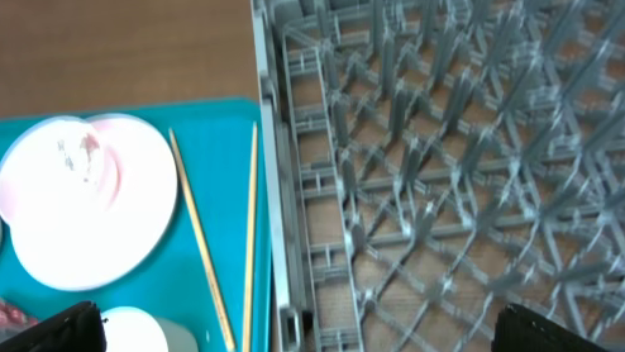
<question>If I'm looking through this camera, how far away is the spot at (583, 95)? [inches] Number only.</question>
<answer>15.7</answer>
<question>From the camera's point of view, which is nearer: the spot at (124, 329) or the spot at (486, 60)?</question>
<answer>spot at (124, 329)</answer>
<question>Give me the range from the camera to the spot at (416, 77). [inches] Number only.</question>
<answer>17.0</answer>
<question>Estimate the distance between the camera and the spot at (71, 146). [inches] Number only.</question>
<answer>16.7</answer>
